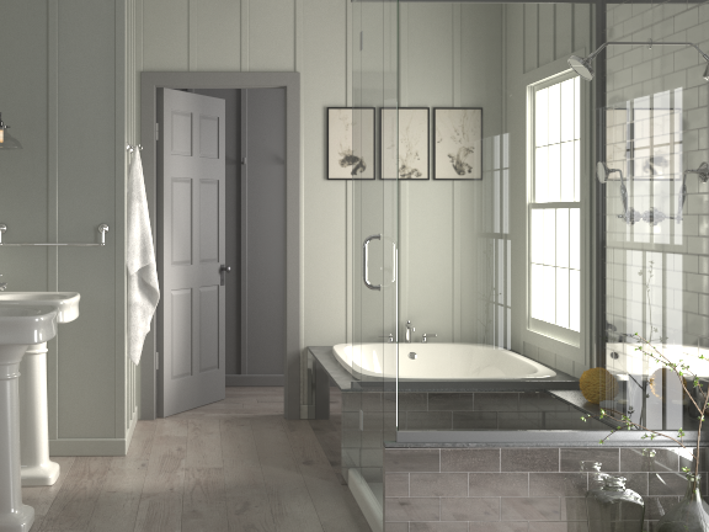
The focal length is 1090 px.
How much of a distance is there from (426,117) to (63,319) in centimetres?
202

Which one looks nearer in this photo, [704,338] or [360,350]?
[704,338]

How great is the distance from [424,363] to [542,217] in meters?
0.70

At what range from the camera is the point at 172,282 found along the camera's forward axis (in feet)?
22.8

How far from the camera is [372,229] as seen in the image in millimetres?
4645

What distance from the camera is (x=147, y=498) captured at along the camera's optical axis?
495cm

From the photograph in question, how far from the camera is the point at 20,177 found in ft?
18.5

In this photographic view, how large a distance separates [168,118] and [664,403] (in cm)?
377

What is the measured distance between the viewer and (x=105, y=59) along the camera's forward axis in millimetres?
5684

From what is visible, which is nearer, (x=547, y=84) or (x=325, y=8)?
(x=547, y=84)

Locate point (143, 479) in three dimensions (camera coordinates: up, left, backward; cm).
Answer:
(-104, 103, -529)

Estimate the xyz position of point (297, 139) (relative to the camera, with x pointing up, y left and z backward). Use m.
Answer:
(0.80, 0.36, -6.85)

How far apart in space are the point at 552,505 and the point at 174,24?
3.98 metres

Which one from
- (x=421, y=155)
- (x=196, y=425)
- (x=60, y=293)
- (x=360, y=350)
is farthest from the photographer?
(x=196, y=425)

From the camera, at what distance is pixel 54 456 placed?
5.74m

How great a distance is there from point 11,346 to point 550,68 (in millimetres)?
2361

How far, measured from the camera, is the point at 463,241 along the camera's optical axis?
13.5ft

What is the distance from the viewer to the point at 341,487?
17.3 feet

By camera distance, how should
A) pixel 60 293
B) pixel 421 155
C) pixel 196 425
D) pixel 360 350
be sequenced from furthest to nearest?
1. pixel 196 425
2. pixel 60 293
3. pixel 360 350
4. pixel 421 155

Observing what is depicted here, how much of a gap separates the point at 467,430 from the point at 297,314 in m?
2.89

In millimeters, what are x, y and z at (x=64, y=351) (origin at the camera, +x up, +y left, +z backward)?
(-462, 1553, -5728)

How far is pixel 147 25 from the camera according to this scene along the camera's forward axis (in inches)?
264
